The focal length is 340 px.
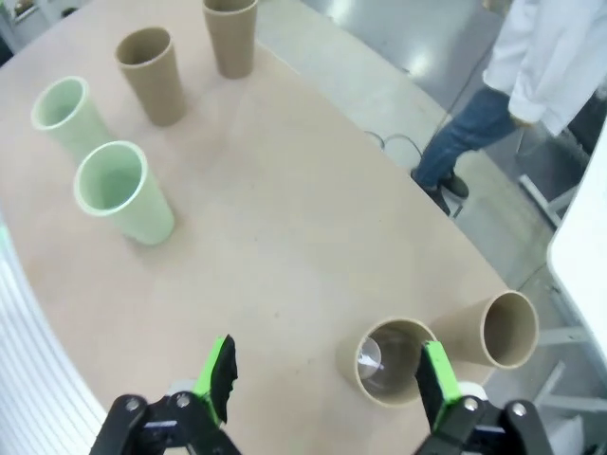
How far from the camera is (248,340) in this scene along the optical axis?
43.9 centimetres

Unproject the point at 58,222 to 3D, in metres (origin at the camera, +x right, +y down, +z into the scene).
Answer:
(-0.404, -0.029, 0.456)

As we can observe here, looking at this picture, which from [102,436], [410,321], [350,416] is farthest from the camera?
[350,416]

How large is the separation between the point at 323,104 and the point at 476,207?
4.145 feet

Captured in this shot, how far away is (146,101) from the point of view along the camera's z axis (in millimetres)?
444

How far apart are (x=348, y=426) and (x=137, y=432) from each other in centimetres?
41.0

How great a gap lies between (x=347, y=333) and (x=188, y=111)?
441 mm

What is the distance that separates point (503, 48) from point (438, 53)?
144.2 cm

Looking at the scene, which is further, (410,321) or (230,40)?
(230,40)

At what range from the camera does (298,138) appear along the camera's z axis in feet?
1.748

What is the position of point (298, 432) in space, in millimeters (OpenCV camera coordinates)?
(-7, 261, 408)

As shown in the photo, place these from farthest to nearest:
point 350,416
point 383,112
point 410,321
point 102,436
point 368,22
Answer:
point 368,22 → point 383,112 → point 350,416 → point 410,321 → point 102,436

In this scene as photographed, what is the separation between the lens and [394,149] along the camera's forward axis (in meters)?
1.596

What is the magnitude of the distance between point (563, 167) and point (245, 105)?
2.118 meters

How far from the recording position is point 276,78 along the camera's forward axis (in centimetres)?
56.6

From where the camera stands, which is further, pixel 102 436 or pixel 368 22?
pixel 368 22

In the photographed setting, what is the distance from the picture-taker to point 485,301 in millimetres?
330

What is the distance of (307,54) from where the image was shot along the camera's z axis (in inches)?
68.71

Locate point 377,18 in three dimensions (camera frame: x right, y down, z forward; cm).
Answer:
(50.3, -150.0, 191.7)

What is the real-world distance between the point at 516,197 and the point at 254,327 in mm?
1693

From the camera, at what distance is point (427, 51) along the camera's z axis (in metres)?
1.869

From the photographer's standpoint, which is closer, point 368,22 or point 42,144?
point 42,144

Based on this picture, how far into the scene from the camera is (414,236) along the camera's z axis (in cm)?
50.4
